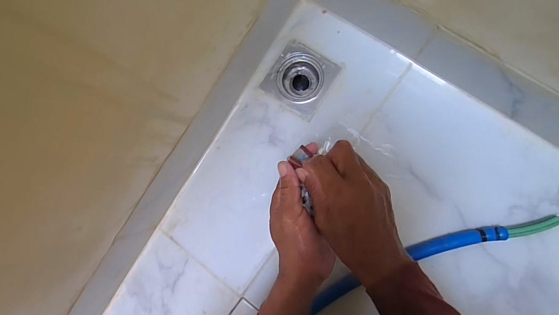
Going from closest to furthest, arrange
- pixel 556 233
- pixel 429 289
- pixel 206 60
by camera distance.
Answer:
1. pixel 429 289
2. pixel 206 60
3. pixel 556 233

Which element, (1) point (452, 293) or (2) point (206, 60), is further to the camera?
(1) point (452, 293)

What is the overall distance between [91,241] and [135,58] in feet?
0.739

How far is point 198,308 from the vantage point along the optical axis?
1.499ft

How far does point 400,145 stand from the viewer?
43.0 cm

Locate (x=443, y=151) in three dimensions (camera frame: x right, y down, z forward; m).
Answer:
(0.240, -0.009, 0.421)

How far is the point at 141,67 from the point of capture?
0.792ft

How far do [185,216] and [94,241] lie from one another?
5.74 inches

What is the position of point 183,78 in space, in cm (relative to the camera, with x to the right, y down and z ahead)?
(-10.2, -8.3, 30.6)

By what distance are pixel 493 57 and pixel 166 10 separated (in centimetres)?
34.4

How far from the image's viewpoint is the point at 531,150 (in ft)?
1.296

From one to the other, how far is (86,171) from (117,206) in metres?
0.085

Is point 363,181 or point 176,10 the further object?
point 363,181

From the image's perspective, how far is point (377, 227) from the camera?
0.927ft

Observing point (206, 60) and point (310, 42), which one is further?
point (310, 42)

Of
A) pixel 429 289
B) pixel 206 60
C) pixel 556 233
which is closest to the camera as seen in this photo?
pixel 429 289

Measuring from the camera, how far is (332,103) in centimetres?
44.7

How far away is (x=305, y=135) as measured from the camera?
0.452 metres

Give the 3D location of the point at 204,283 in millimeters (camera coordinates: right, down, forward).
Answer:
(-120, 200, 459)

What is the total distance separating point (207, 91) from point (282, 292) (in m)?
0.254

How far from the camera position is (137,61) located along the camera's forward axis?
234mm

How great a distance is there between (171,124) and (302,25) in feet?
0.893

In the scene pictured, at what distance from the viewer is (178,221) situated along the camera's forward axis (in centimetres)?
46.7
